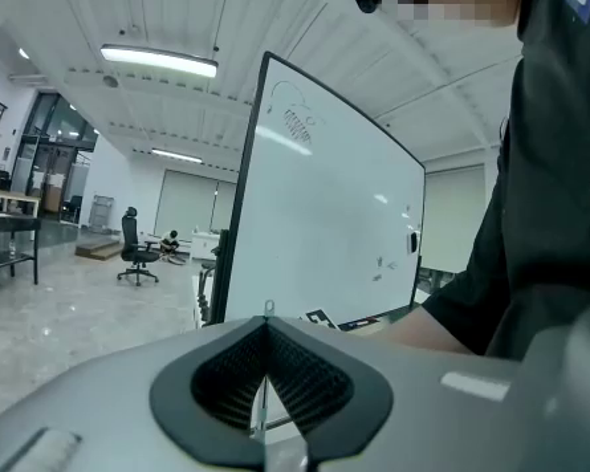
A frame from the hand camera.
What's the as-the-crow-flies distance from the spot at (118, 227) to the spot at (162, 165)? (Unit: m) approximately 2.13 m
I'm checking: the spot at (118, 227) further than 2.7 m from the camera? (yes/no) yes
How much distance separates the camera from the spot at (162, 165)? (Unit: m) approximately 4.46 m
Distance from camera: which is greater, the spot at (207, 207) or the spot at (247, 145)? the spot at (207, 207)
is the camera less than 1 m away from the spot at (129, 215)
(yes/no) no
